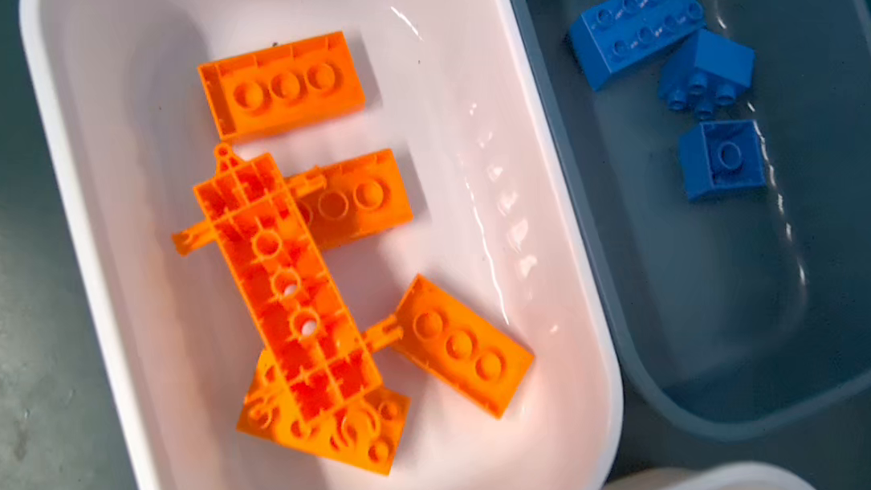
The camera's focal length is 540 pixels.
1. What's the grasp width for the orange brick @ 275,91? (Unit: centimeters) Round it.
4 cm.
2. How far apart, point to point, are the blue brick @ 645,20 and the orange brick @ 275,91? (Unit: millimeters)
186 mm.
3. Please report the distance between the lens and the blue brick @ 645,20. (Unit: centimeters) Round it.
27 cm.
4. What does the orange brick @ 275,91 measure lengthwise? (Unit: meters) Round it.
0.06 m.
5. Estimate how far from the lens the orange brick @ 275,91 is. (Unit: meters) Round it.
0.24 m.
